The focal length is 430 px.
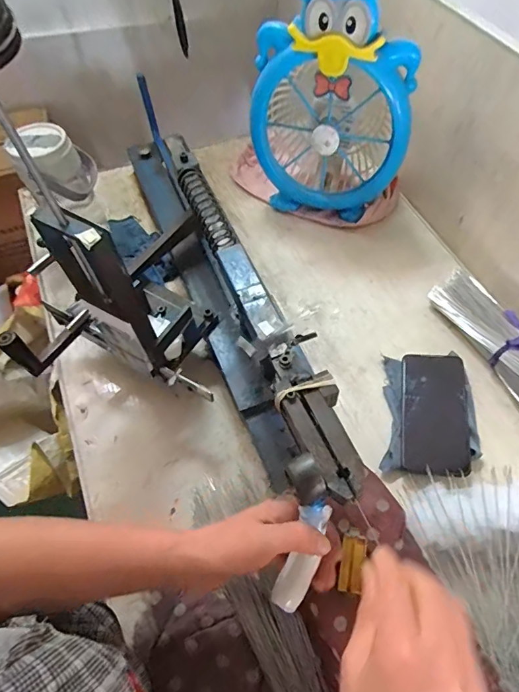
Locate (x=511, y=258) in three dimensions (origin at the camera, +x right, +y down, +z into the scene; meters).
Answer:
(0.357, -0.122, 0.586)

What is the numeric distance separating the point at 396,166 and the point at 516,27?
1.832 feet

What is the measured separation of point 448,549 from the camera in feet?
1.355

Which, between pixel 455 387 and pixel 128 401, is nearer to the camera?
pixel 455 387

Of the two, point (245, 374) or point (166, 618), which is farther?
point (245, 374)

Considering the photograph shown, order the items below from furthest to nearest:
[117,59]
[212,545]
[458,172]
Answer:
[117,59]
[458,172]
[212,545]

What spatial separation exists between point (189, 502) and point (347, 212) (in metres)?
0.513

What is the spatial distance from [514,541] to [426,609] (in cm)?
23.7

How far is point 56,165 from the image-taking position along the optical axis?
0.639 m

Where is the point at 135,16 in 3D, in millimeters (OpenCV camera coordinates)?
(-256, -690, 990)

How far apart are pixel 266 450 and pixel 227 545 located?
154mm

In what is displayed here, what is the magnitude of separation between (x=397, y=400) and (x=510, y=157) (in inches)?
13.57

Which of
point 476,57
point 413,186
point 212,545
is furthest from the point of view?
point 413,186

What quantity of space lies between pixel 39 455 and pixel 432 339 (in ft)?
1.882

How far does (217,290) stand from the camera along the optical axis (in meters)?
0.574

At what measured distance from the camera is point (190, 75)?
1.079 m

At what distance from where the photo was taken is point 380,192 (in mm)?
689

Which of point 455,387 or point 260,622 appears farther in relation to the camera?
point 455,387

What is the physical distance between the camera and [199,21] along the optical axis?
0.999m

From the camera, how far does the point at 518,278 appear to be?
57.9 cm

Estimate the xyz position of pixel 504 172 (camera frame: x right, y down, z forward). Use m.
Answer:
(0.327, -0.230, 0.561)

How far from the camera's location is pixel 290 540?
31.8 cm

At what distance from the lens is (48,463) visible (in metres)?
0.615
